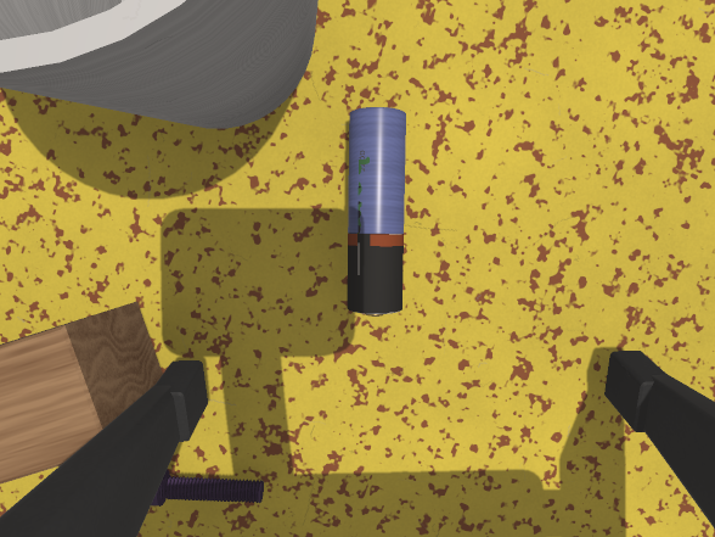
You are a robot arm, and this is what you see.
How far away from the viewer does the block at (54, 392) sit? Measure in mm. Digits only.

106

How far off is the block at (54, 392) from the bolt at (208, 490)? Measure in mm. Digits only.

51

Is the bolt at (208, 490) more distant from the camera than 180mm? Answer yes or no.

No.

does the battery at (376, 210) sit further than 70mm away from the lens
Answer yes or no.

Yes.

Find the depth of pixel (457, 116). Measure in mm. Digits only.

136

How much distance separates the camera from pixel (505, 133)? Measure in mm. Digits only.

136

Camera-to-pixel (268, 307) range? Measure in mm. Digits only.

140

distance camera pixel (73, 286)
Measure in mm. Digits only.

140

